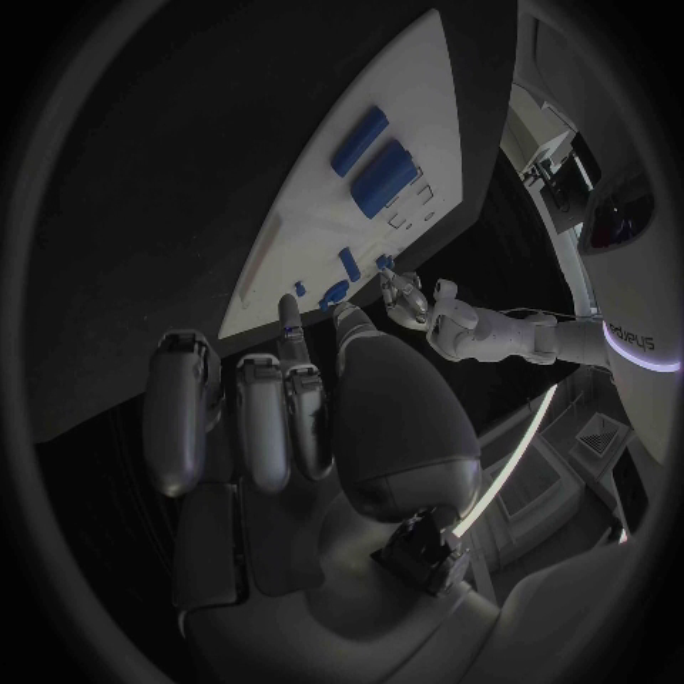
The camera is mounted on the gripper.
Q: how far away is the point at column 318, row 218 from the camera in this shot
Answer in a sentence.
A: That's 17.4 centimetres.
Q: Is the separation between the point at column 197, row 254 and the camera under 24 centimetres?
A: yes
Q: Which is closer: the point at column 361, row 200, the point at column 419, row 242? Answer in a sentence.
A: The point at column 361, row 200 is closer to the camera.
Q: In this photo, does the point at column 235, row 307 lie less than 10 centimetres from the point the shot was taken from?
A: no
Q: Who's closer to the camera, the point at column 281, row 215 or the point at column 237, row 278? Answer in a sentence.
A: The point at column 281, row 215 is closer to the camera.
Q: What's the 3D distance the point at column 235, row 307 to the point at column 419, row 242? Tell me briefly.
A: approx 44.9 centimetres
